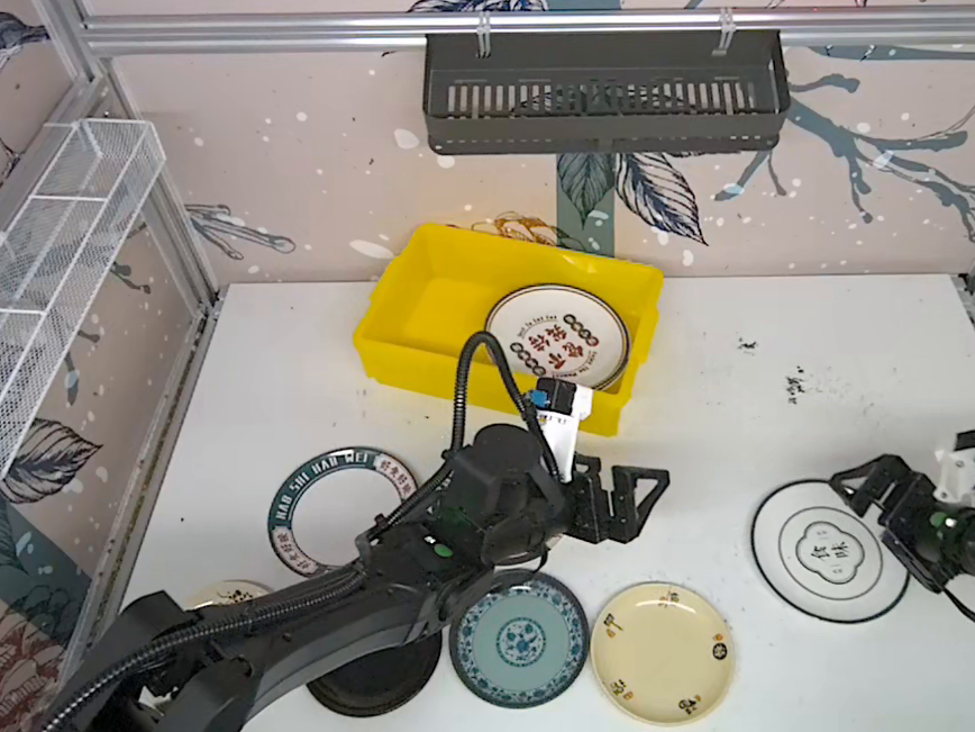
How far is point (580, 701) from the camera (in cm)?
84.4
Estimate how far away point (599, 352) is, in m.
1.142
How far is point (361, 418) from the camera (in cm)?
111.6
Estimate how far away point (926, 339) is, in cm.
119.6
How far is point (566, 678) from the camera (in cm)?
85.4
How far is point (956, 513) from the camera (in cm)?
74.1
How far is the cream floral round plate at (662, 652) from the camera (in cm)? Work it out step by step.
Endpoints: (612, 602), (712, 702)
True span ≈ 14.3 cm
Span in the image = √((712 - 612)² + (702 - 602)²) = 141 px
Focal length ≈ 820 px
Depth = focal length × true span / span in the image = 820 × 14.3 / 141 = 83.2 cm
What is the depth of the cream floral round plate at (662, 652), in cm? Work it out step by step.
Endpoints: (611, 704), (714, 600)
True span ≈ 15.8 cm
Span in the image = √((714 - 611)² + (704 - 600)²) = 146 px
Depth = focal length × true span / span in the image = 820 × 15.8 / 146 = 88.7 cm
